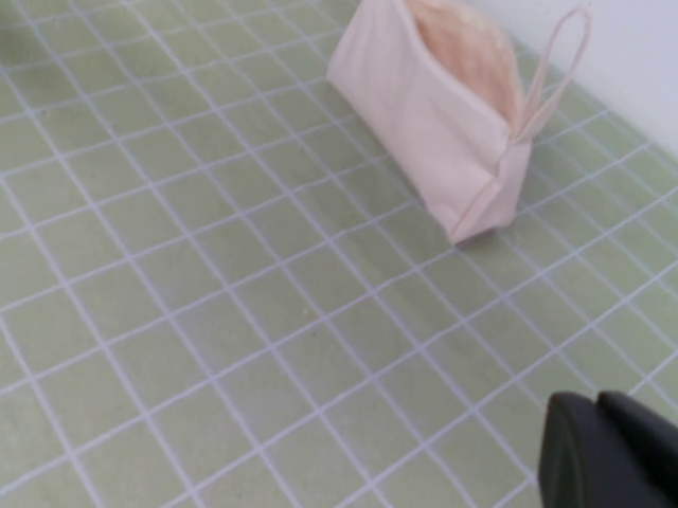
**The spot at pixel (255, 161) and the spot at pixel (488, 395): which of them is farther from the lens?**
spot at pixel (255, 161)

**The spot at pixel (322, 49) and the spot at pixel (112, 196): which of them is farther from the lens?**
spot at pixel (322, 49)

**The spot at pixel (201, 194) and the spot at pixel (215, 365): which of them is farther from the lens?**
spot at pixel (201, 194)

**Checking: how far is the spot at pixel (648, 387) from my camera right now? In m, please. Roughly is fine. Just the number.**
0.42

**Can you estimate how far the spot at pixel (488, 395) is from the spot at pixel (112, 196)? In m, please. Roughly is fine. Just the number.**
0.27

